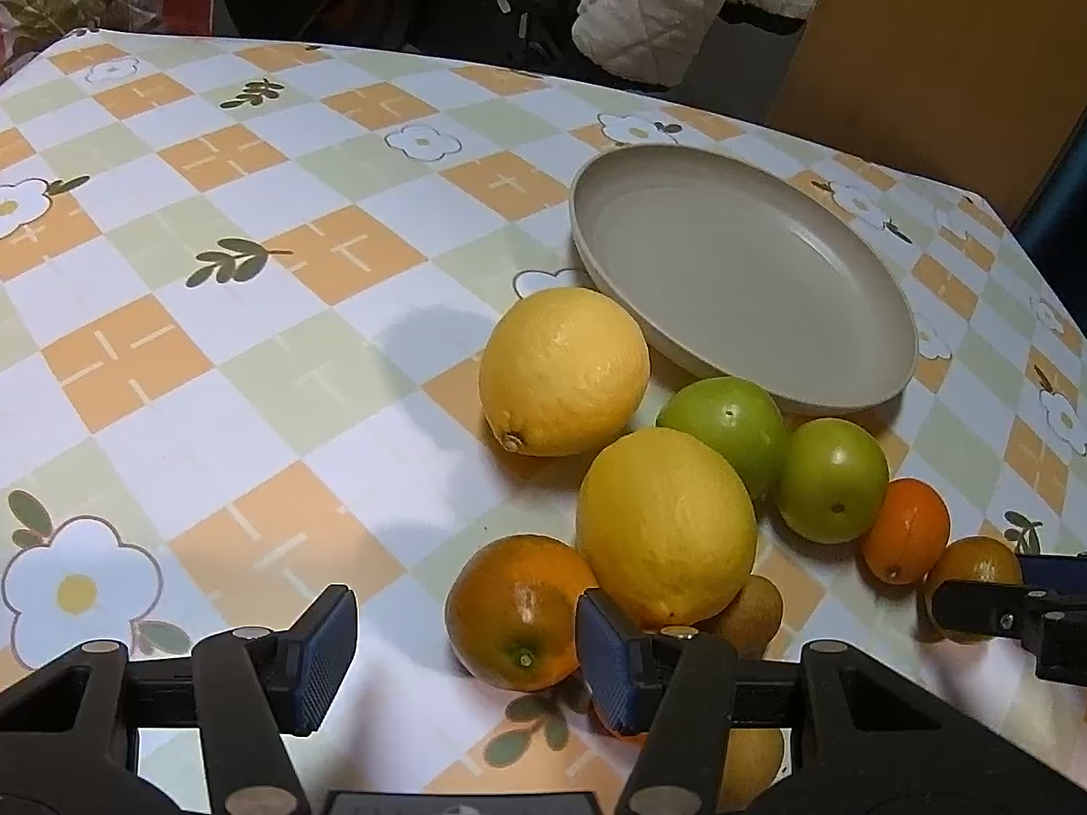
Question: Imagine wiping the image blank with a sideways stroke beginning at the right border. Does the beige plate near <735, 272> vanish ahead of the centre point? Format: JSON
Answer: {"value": "yes"}

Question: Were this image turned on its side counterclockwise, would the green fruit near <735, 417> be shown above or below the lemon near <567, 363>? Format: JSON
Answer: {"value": "above"}

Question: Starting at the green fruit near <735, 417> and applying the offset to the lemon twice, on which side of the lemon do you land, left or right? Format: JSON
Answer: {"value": "left"}

